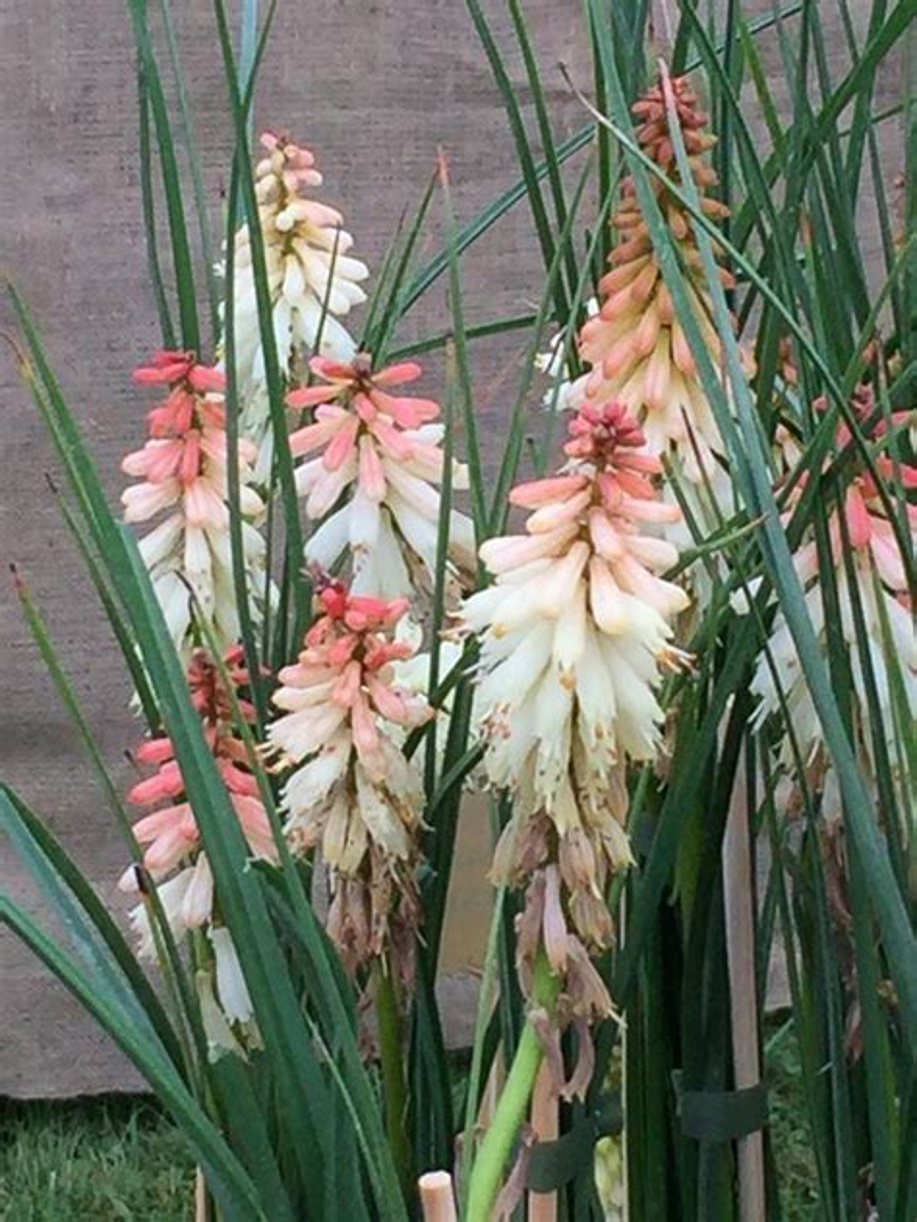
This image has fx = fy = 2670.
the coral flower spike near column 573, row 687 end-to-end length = 19 centimeters
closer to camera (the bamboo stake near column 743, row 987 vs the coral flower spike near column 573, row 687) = The coral flower spike
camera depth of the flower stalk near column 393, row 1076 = 93 centimeters
